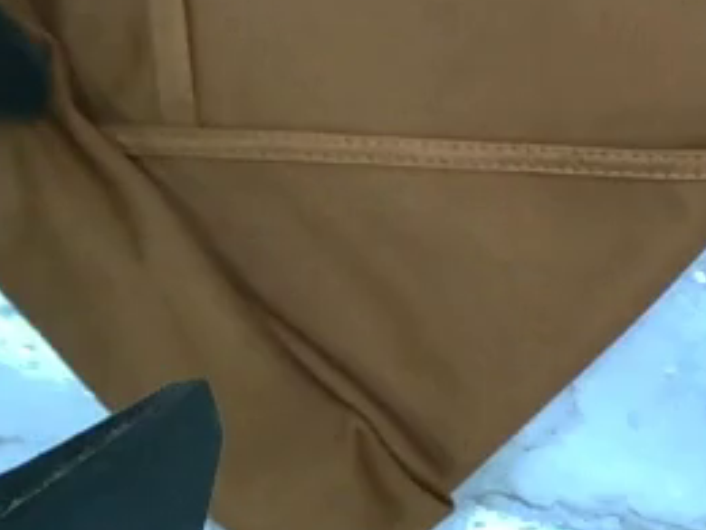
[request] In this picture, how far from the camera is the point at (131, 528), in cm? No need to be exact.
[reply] approx. 13 centimeters
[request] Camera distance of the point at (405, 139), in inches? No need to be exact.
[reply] approx. 11 inches
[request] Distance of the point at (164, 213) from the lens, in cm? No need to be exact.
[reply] approx. 27 centimeters
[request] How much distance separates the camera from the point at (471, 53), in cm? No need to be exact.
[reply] approx. 27 centimeters
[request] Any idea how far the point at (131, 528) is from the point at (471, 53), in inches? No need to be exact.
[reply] approx. 7 inches
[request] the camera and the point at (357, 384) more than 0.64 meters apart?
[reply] nope
